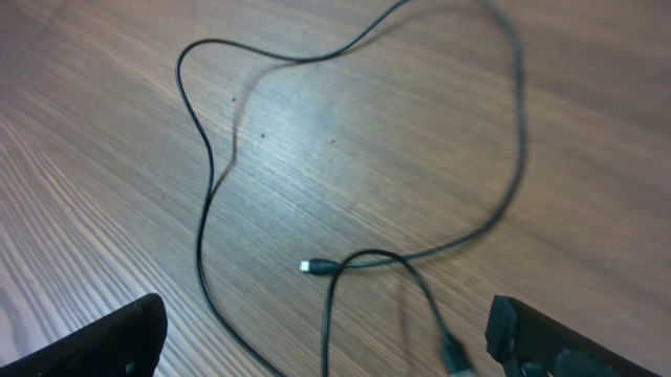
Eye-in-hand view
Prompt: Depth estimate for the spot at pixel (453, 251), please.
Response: 229 mm.

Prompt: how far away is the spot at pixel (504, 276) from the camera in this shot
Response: 217 mm.

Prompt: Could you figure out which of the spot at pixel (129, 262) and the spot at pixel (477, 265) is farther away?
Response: The spot at pixel (129, 262).

